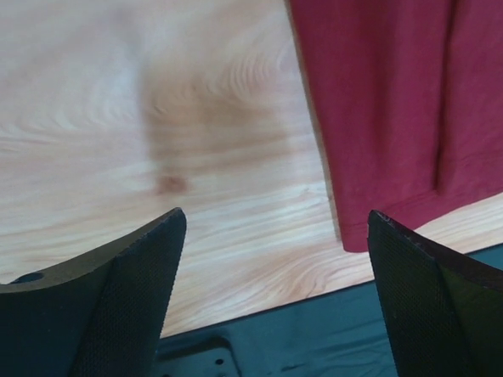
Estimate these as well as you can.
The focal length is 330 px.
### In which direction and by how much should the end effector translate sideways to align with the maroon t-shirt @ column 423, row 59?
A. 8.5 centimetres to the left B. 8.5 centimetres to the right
B

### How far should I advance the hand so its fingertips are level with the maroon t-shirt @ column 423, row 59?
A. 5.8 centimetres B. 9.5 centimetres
B

